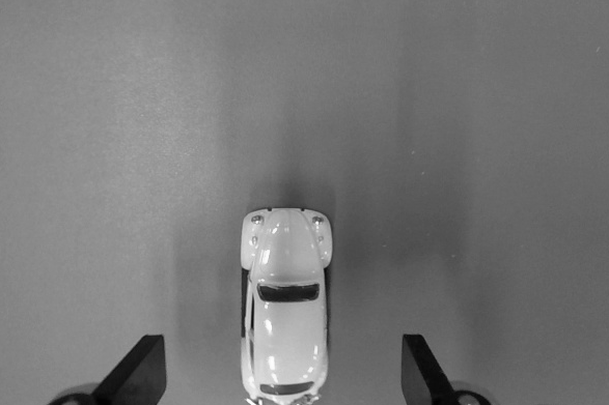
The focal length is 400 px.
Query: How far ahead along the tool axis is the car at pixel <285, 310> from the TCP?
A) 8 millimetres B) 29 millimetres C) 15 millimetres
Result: B
